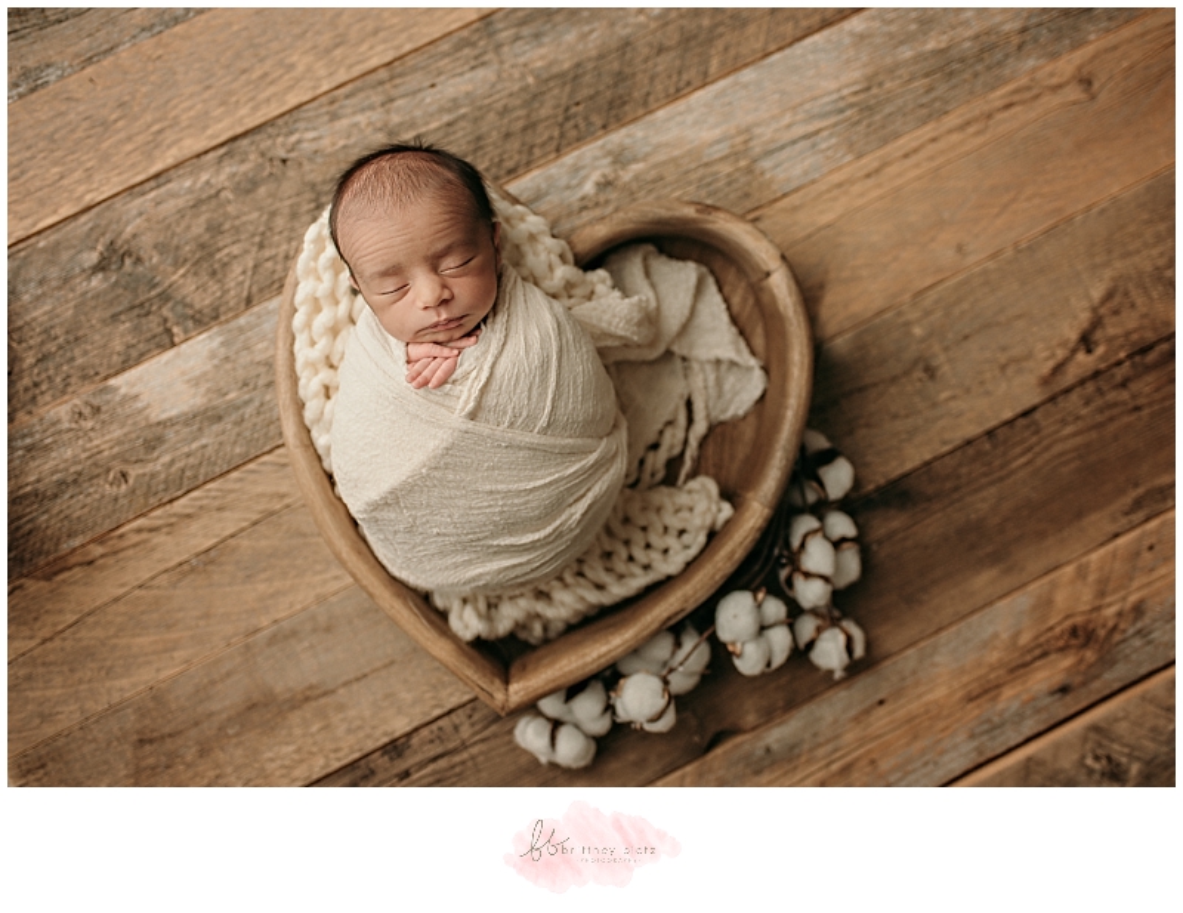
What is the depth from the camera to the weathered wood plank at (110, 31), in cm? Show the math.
Edges: (8, 9), (208, 9)
Real span across the line of sight ≈ 24.4 cm
Apparent span = 208 - 8 = 200 px
Focal length ≈ 750 px
Depth = focal length · real span / apparent span = 750 · 24.4 / 200 = 91.5 cm
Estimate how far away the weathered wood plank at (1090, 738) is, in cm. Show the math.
Edges: (949, 786), (1175, 786)
Real span across the line of sight ≈ 26.5 cm
Apparent span = 1175 - 949 = 226 px
Depth = focal length · real span / apparent span = 750 · 26.5 / 226 = 87.9 cm
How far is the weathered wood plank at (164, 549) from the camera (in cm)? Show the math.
Edges: (9, 622), (287, 464)
Real span across the line of sight ≈ 38.5 cm
Apparent span = √((287 - 9)² + (622 - 464)²) = 320 px
Depth = focal length · real span / apparent span = 750 · 38.5 / 320 = 90.2 cm
